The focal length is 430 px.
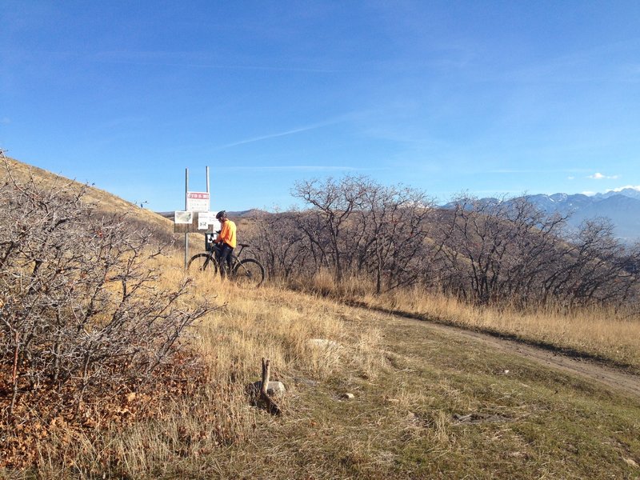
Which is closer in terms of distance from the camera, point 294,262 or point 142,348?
point 142,348

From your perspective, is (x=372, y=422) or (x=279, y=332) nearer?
(x=372, y=422)

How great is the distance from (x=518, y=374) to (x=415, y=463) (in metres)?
3.37

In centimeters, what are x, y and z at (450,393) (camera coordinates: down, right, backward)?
(161, 137, -454)

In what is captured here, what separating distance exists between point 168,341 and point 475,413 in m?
2.90

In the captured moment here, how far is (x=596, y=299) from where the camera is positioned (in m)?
12.1

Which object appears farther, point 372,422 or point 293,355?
point 293,355

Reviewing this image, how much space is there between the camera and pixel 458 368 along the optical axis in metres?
5.83

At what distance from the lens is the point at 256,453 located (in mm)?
3117

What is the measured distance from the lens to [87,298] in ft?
11.1

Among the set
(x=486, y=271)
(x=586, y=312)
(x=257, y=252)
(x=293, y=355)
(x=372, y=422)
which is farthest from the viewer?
(x=257, y=252)

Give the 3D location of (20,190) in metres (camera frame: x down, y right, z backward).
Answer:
(-0.40, -2.42, -3.49)

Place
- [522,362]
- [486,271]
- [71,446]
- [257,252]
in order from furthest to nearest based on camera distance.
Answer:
1. [257,252]
2. [486,271]
3. [522,362]
4. [71,446]

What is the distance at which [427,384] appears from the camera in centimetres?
479

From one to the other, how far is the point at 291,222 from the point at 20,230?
1131cm

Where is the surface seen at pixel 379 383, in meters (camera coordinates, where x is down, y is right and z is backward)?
(1.55, 0.64, -4.67)

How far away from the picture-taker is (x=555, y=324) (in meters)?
8.96

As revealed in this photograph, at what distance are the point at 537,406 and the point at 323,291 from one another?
766 cm

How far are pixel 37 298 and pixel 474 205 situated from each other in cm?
1193

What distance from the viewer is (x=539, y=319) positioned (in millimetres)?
9508

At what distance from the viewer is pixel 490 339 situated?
816cm

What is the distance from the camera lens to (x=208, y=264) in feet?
37.3

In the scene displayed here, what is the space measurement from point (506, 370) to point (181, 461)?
4.66 metres
